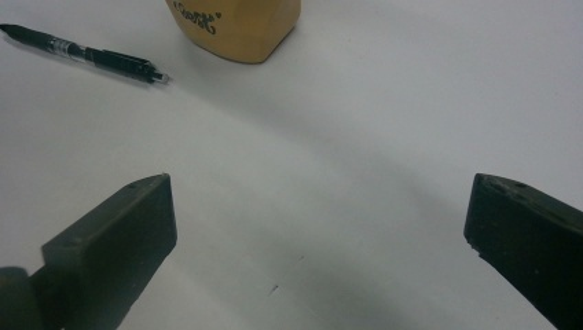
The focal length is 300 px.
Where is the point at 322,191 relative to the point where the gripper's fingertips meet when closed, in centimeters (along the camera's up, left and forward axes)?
(-0.5, -0.7, 4.0)

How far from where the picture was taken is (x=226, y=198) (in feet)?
0.509

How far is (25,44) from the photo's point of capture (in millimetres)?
220

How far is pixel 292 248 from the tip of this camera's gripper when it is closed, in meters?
0.043

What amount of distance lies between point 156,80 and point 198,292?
0.435 ft

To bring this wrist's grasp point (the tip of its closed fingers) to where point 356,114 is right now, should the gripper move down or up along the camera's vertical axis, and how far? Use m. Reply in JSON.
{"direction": "up", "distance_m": 0.037}

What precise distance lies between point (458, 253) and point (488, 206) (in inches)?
3.03

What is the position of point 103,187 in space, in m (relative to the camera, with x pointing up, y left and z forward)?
(-0.012, 0.103, 0.164)

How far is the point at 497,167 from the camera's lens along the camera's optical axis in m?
0.151

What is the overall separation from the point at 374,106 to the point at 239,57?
0.291ft

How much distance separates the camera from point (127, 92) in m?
0.193

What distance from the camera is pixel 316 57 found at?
19.3 cm

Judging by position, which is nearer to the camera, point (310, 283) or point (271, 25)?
point (310, 283)

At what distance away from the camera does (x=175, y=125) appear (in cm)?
17.8

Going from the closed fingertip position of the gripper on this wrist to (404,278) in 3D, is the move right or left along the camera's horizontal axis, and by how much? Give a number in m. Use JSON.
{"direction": "right", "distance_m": 0.042}

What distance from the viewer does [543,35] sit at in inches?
7.33

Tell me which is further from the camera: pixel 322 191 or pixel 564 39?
pixel 564 39

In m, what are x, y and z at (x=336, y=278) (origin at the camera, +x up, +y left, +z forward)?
(-0.051, -0.021, 0.134)

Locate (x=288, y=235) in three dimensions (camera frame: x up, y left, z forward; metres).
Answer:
(-0.034, 0.001, 0.144)

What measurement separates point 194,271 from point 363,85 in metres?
0.138

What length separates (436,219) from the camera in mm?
142

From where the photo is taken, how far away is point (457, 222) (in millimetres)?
140

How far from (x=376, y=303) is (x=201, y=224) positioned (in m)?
0.090

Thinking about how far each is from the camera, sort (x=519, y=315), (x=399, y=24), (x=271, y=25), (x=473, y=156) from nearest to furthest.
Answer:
(x=519, y=315) → (x=473, y=156) → (x=271, y=25) → (x=399, y=24)

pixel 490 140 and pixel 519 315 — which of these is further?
pixel 490 140

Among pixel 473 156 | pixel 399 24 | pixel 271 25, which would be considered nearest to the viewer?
pixel 473 156

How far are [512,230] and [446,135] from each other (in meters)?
0.107
